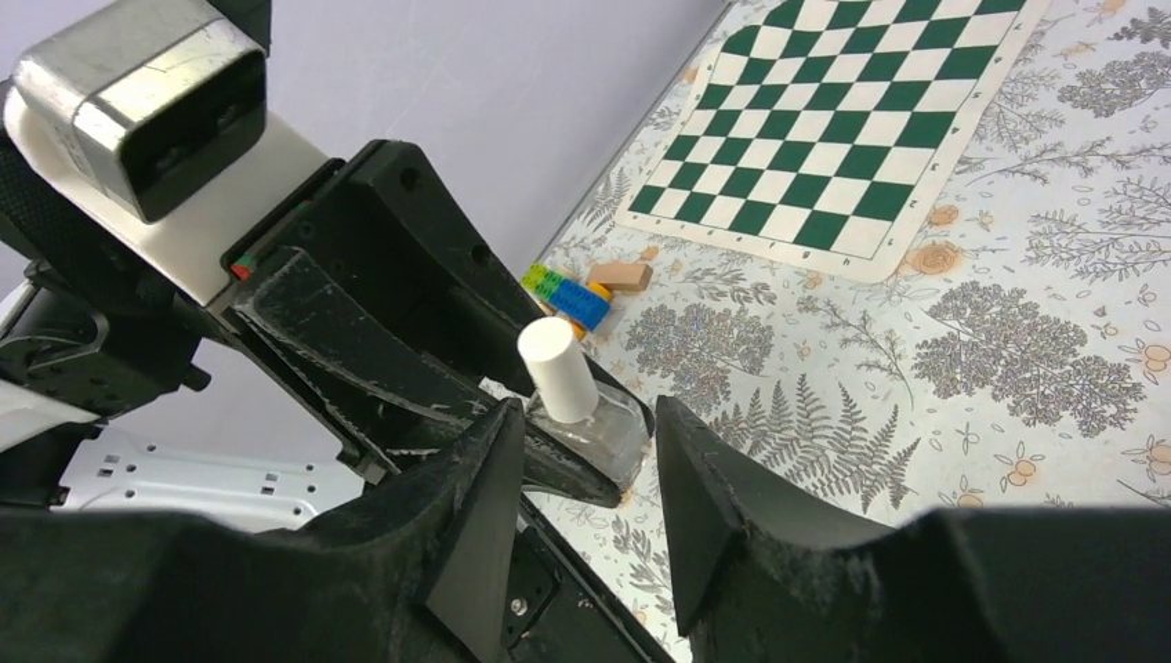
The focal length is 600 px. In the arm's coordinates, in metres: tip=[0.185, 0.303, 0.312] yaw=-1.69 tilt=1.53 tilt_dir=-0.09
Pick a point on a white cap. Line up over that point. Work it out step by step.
White cap: pixel (547, 344)
Where the gripper would land: (903, 623)
Offset right in the picture ≈ -0.005 m
Offset up in the picture ≈ 0.017 m
Picture right, in the arm's axes = (cos(yaw), sin(yaw)) = (cos(-1.69), sin(-1.69)) = (-0.119, -0.993)
Picture up, in the arm's axes = (-sin(yaw), cos(yaw)) = (0.993, -0.119)
Move = offset right × picture right + offset up × picture up = -0.005 × (-0.119, -0.993) + 0.017 × (0.993, -0.119) = (0.017, 0.003) m
New position = tip + move = (0.185, 0.303) + (0.017, 0.003) = (0.202, 0.306) m
Length of the move = √(0.017² + 0.003²) = 0.017 m
Lined up to begin with (within 0.02 m)? 0.017 < 0.02, so yes
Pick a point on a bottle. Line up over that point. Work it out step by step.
Bottle: pixel (587, 413)
Where the gripper would land: (903, 623)
Offset right in the picture ≈ -0.012 m
Offset up in the picture ≈ 0.011 m
Picture right, in the arm's axes = (cos(yaw), sin(yaw)) = (cos(-1.69), sin(-1.69)) = (-0.119, -0.993)
Picture up, in the arm's axes = (-sin(yaw), cos(yaw)) = (0.993, -0.119)
Move = offset right × picture right + offset up × picture up = -0.012 × (-0.119, -0.993) + 0.011 × (0.993, -0.119) = (0.012, 0.011) m
New position = tip + move = (0.185, 0.303) + (0.012, 0.011) = (0.197, 0.314) m
Length of the move = √(0.012² + 0.011²) = 0.016 m
Lined up to begin with (within 0.02 m)? 0.016 < 0.02, so yes
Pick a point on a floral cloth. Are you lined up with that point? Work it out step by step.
Floral cloth: pixel (953, 386)
Where the gripper would land: (903, 623)
Offset right in the picture ≈ 0.073 m
Offset up in the picture ≈ 0.135 m
Picture right, in the arm's axes = (cos(yaw), sin(yaw)) = (cos(-1.69), sin(-1.69)) = (-0.119, -0.993)
Picture up, in the arm's axes = (-sin(yaw), cos(yaw)) = (0.993, -0.119)
Move = offset right × picture right + offset up × picture up = 0.073 × (-0.119, -0.993) + 0.135 × (0.993, -0.119) = (0.125, -0.089) m
New position = tip + move = (0.185, 0.303) + (0.125, -0.089) = (0.310, 0.214) m
Length of the move = √(0.125² + (-0.089)²) = 0.153 m
Lined up (within 0.02 m)? 0.153 ≥ 0.02, so no
